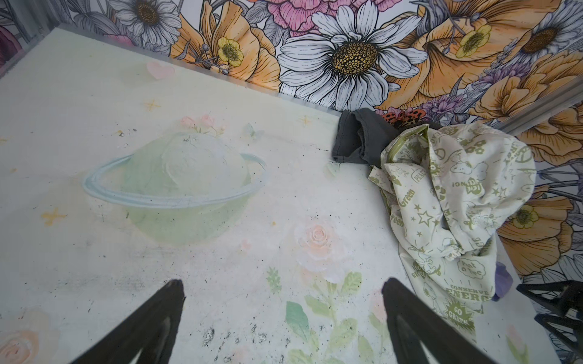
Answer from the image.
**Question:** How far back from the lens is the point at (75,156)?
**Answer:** Roughly 30.1 centimetres from the viewpoint.

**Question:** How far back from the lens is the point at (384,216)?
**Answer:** Roughly 45.1 centimetres from the viewpoint.

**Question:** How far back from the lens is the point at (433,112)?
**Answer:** Roughly 61.2 centimetres from the viewpoint.

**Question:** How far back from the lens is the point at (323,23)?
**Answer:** Roughly 42.3 centimetres from the viewpoint.

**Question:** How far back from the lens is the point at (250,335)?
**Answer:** Roughly 27.4 centimetres from the viewpoint.

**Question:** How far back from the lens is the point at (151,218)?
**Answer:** Roughly 29.7 centimetres from the viewpoint.

